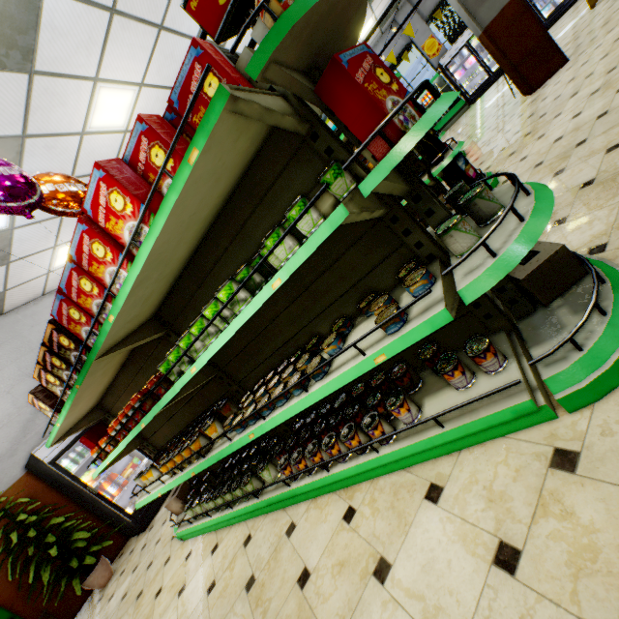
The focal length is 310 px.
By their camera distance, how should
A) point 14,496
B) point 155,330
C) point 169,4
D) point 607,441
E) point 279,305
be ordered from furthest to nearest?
point 14,496
point 169,4
point 155,330
point 279,305
point 607,441

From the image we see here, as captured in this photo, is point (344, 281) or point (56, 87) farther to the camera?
point (56, 87)

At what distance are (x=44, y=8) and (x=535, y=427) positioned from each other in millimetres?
5672

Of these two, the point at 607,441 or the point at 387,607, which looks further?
the point at 387,607

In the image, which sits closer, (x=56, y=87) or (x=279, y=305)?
(x=279, y=305)

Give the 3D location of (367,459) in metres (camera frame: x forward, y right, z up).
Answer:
(1.94, 0.36, -0.94)

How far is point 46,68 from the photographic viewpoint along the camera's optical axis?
12.2ft

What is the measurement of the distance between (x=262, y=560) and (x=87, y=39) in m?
5.97

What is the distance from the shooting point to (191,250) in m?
2.12

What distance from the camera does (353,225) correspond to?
1811mm

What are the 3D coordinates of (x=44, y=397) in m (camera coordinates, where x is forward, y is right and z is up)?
(3.07, -2.62, -0.87)

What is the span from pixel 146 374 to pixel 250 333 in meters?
1.51

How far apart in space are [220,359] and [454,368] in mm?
1920

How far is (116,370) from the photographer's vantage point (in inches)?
127

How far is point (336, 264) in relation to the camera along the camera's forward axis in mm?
1968

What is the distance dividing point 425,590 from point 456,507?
0.36m

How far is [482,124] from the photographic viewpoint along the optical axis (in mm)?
8250

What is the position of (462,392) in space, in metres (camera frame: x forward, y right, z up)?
(1.72, 0.85, -0.46)

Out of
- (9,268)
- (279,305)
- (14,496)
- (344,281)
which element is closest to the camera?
(344,281)

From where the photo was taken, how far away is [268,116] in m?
1.30

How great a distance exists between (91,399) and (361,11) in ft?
12.9

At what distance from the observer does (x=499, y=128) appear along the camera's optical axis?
20.8 feet

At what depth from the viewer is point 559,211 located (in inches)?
99.6
